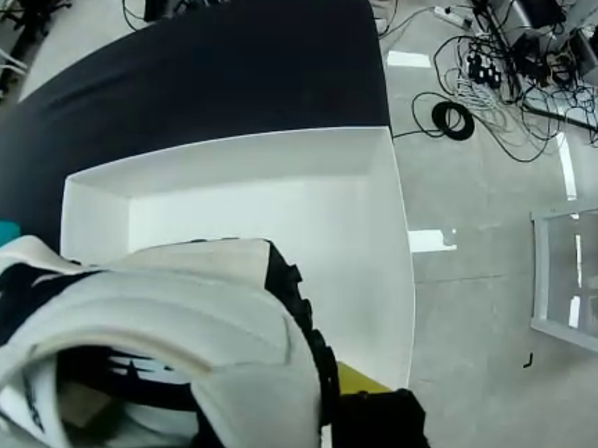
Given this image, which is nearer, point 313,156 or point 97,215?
point 313,156

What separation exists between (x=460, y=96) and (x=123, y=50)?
1.339 meters

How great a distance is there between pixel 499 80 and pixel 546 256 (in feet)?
2.935

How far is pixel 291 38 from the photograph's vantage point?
0.420 m

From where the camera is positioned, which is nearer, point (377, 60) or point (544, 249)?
point (377, 60)

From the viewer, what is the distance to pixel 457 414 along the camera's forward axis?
100.0 cm

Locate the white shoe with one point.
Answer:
(137,351)

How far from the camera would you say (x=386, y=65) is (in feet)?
3.978

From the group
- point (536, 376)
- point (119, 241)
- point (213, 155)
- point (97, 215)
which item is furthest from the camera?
point (536, 376)

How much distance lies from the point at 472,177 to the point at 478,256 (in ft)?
1.141

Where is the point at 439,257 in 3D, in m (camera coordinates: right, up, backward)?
(0.579, -0.128, -1.100)

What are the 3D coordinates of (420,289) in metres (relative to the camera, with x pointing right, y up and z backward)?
(0.495, -0.259, -1.095)

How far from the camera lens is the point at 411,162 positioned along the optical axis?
1.156m

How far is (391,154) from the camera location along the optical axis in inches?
9.22

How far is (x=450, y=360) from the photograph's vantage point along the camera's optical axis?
1041 mm

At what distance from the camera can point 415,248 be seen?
1117 mm

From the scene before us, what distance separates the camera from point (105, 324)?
0.072 meters

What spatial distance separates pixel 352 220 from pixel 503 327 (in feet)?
3.839
